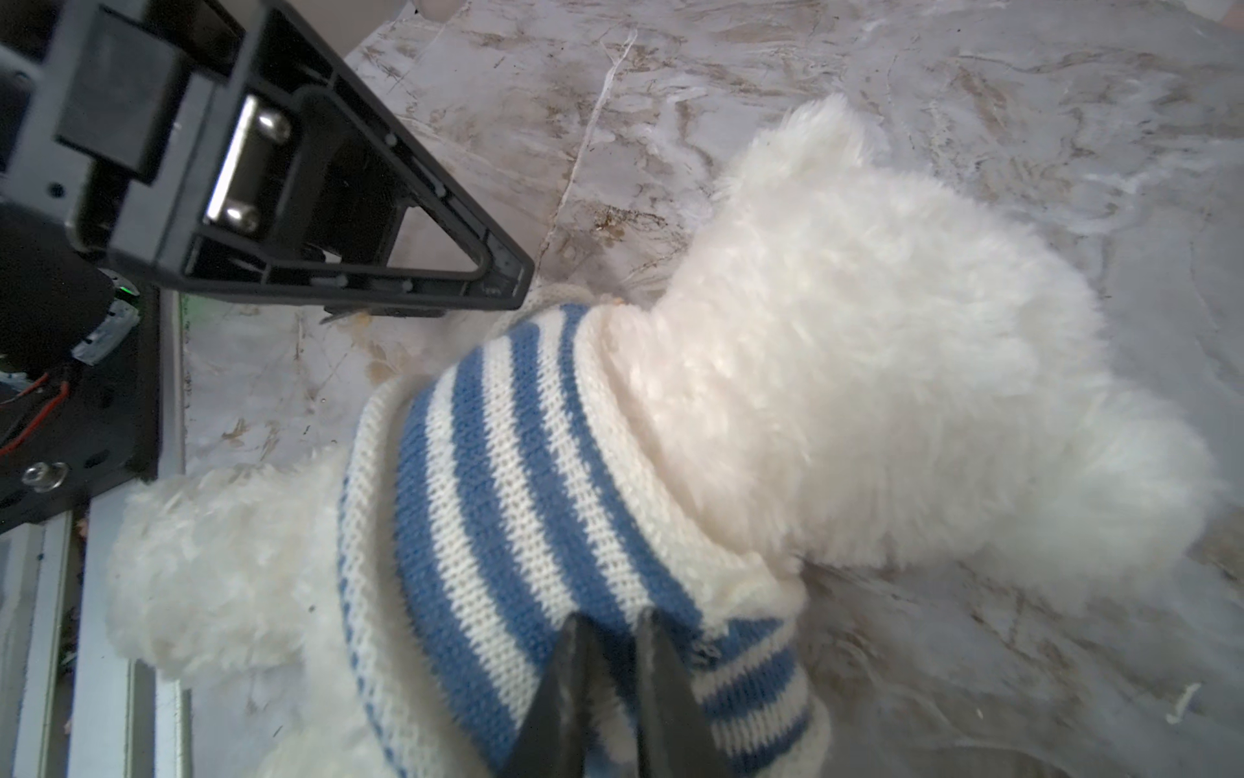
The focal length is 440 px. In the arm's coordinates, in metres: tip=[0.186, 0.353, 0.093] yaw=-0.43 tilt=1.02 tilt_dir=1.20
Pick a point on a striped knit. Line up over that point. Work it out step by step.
Striped knit: at (538, 525)
Where the gripper would land: (607, 633)
Error right in the image ≈ -0.013 m
Error up in the image ≈ 0.018 m
Image right, in the arm's axes = (cos(yaw), sin(yaw)) = (cos(-0.43), sin(-0.43)) = (0.909, -0.417)
Image up, in the arm's axes = (-sin(yaw), cos(yaw)) = (0.417, 0.909)
Move = error right × image right + error up × image up = -0.013 × (0.909, -0.417) + 0.018 × (0.417, 0.909) = (-0.004, 0.022) m
Goal = tip + move = (0.186, 0.353) + (-0.004, 0.022) = (0.182, 0.375) m
Distance to move = √((-0.004)² + 0.022²) = 0.022 m
Lined up already (within 0.02 m)? 0.022 ≥ 0.02, so no
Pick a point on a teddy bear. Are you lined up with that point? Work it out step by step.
Teddy bear: at (862, 400)
Where the gripper would land: (607, 633)
Error right in the image ≈ 0.059 m
Error up in the image ≈ 0.041 m
Image right, in the arm's axes = (cos(yaw), sin(yaw)) = (cos(-0.43), sin(-0.43)) = (0.909, -0.417)
Image up, in the arm's axes = (-sin(yaw), cos(yaw)) = (0.417, 0.909)
Move = error right × image right + error up × image up = 0.059 × (0.909, -0.417) + 0.041 × (0.417, 0.909) = (0.071, 0.013) m
Goal = tip + move = (0.186, 0.353) + (0.071, 0.013) = (0.257, 0.366) m
Distance to move = √(0.071² + 0.013²) = 0.072 m
Lined up (within 0.02 m)? 0.072 ≥ 0.02, so no
